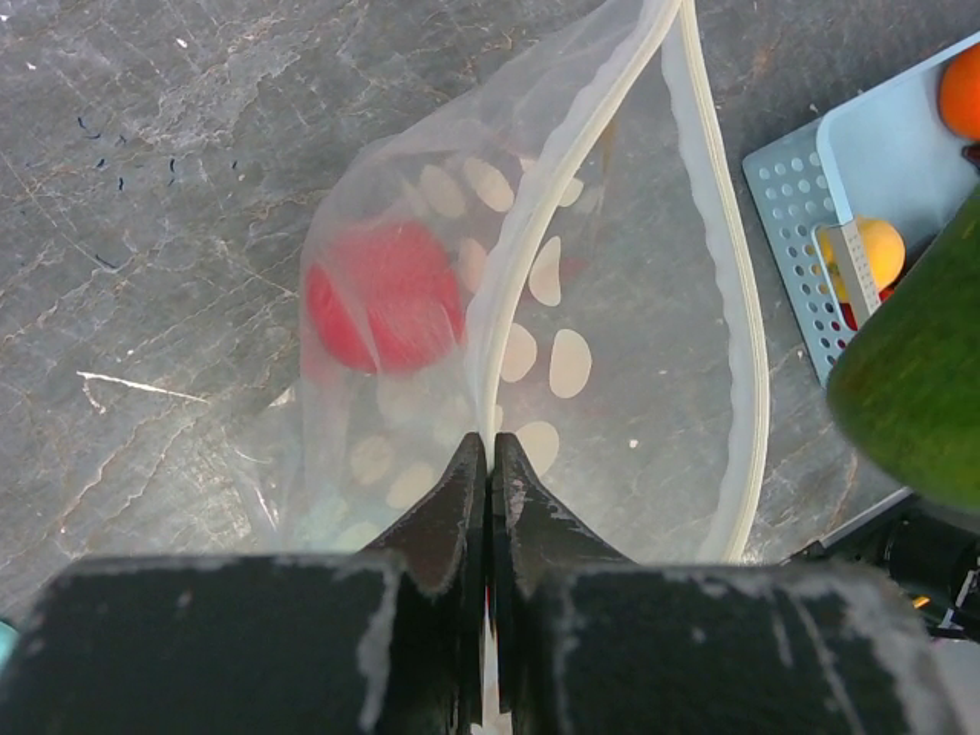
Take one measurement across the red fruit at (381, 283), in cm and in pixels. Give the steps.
True span: about 8.3 cm
Edges: (374, 227), (393, 373)
Apparent span = sqrt((393 - 374)^2 + (373 - 227)^2) = 147 px
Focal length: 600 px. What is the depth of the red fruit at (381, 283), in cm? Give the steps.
Distance from the camera = focal length * true span / apparent span = 600 * 8.3 / 147 = 33.9 cm
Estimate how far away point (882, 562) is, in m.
0.493
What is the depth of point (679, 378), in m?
0.414
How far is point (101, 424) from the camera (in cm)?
32.4
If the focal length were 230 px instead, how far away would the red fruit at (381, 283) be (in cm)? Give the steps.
Distance from the camera = focal length * true span / apparent span = 230 * 8.3 / 147 = 13.0 cm
